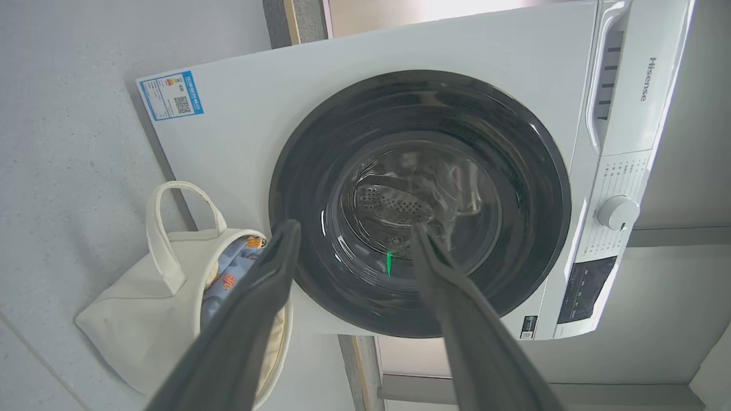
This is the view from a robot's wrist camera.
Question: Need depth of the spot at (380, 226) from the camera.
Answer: I'd estimate 584 mm.

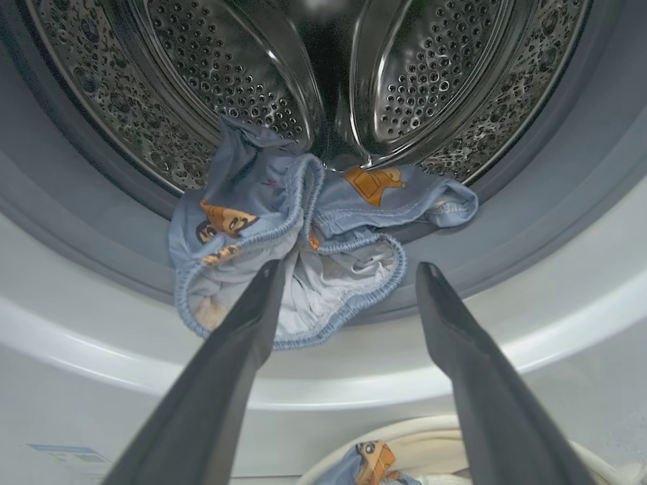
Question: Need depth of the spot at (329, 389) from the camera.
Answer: I'd estimate 274 mm.

